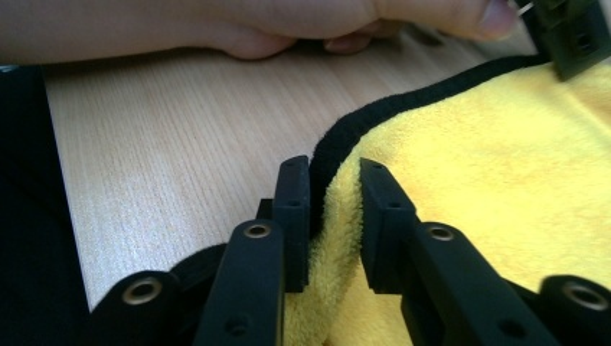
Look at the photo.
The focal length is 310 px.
How far would I have to move to get from the surface at (323, 52) to the yellow cloth @ (505, 144) in a straight line? -> 10.3 centimeters
How far would I have to move to get from the surface at (149, 144) to the surface at (353, 35) in a straight line? -> 11.4 centimeters
How far would I have to move to get from the surface at (480, 123) to the surface at (395, 90) in a straight line? -> 4.5 centimeters
